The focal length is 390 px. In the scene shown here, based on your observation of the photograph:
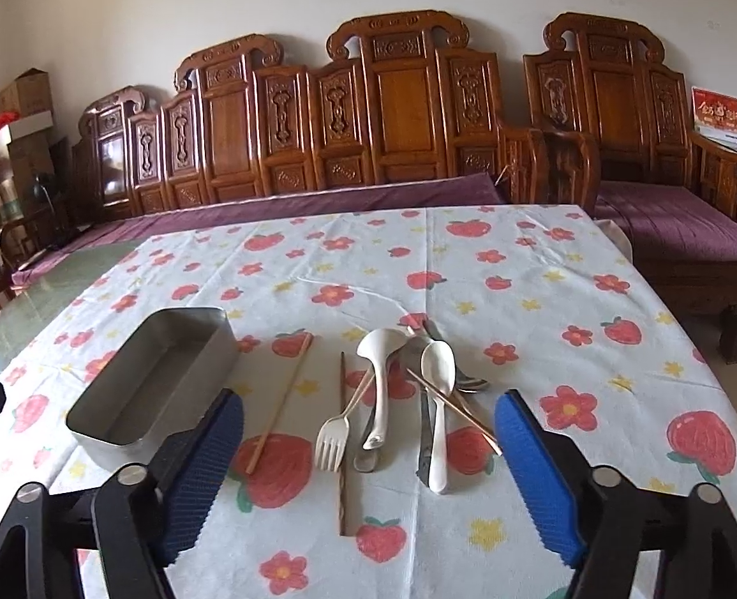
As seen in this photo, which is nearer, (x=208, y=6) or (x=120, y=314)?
(x=120, y=314)

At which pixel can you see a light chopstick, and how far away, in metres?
[279, 409], 0.358 metres

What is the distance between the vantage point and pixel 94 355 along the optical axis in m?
0.467

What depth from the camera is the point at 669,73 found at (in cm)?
98.8

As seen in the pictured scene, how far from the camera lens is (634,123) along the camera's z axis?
3.612 feet

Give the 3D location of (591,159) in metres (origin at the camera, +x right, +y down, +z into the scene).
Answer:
(0.492, -0.306, 0.727)

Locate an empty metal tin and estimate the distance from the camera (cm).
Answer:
(152, 381), 40.9 cm

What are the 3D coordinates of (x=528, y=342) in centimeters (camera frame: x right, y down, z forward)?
(16.9, 4.6, 39.2)

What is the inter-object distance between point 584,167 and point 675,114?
86.3cm

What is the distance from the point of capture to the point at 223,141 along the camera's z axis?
1.433 metres

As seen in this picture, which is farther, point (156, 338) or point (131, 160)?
point (131, 160)

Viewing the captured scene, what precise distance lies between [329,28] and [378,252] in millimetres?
1139

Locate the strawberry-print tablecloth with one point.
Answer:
[531,311]

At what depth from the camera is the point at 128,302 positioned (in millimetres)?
593

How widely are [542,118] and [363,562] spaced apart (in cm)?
141.1

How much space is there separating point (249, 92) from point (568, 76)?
121.1 cm

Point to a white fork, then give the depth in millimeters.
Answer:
(337, 435), 302 millimeters

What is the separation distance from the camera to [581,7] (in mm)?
1006

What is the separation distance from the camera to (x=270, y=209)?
4.176ft

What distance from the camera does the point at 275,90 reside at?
1.332 meters

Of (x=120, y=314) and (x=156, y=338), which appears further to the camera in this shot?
(x=120, y=314)
